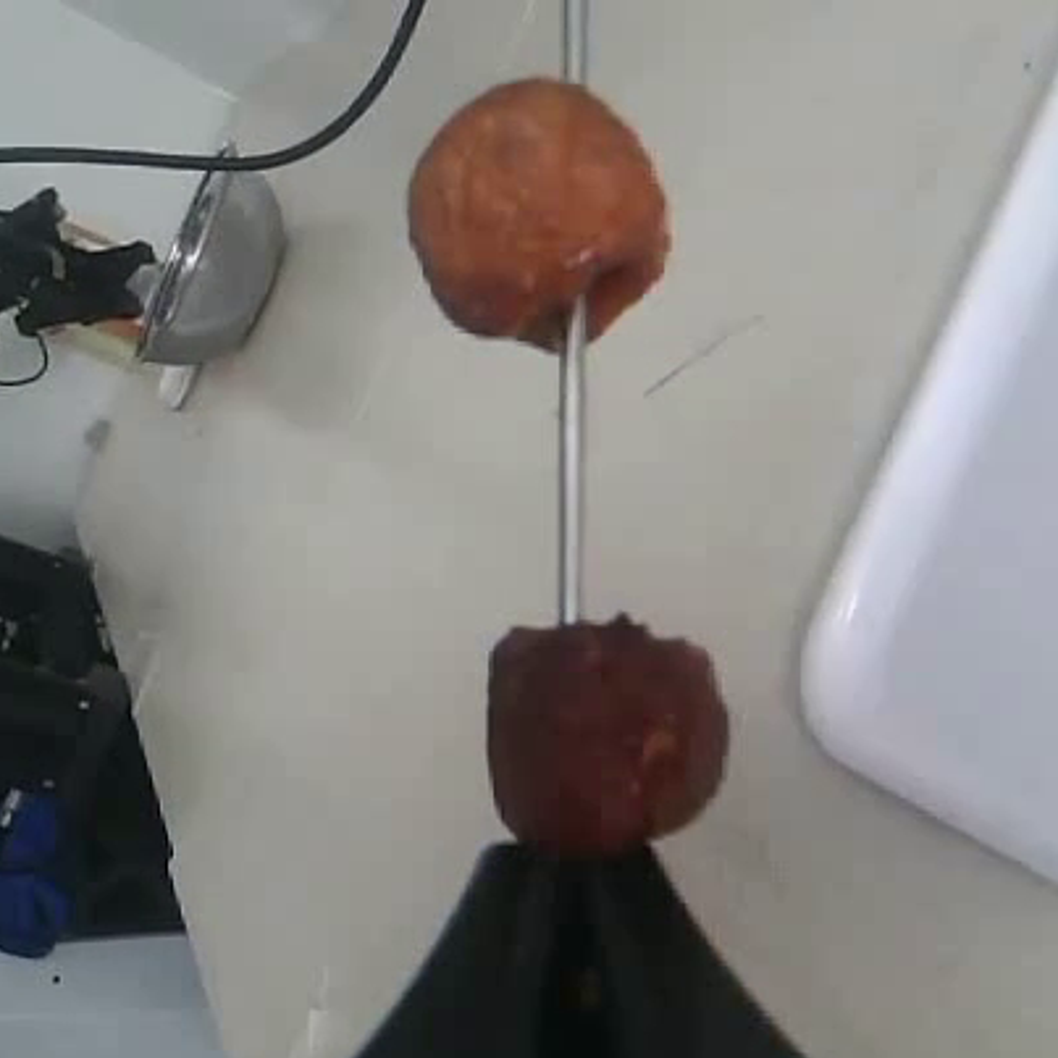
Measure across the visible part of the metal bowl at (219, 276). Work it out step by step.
Actual span ≈ 19.8 cm
Edge pixels: (175, 363), (264, 179)
Apparent span = sqrt((264 - 175)^2 + (363 - 179)^2) = 204 px
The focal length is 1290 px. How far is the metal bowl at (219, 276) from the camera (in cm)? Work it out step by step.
Distance from the camera = focal length * actual span / apparent span = 1290 * 19.8 / 204 = 125.2 cm
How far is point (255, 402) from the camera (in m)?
1.119
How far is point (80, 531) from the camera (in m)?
1.960
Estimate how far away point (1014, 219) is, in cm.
31.5
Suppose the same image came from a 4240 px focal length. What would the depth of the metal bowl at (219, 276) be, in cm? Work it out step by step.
Distance from the camera = focal length * actual span / apparent span = 4240 * 19.8 / 204 = 411.5 cm
